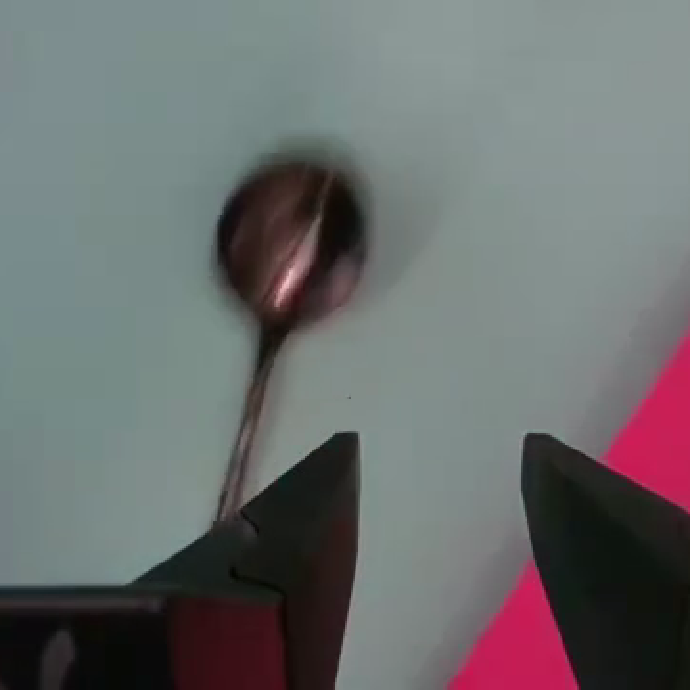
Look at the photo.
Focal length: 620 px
Q1. gripper right or left of the black-handled spoon @ 286,234? Format: JSON
A1. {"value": "right"}

Q2. Down or up — which way should the gripper shift in the frame to approach the black-handled spoon @ 286,234? Format: JSON
A2. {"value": "up"}

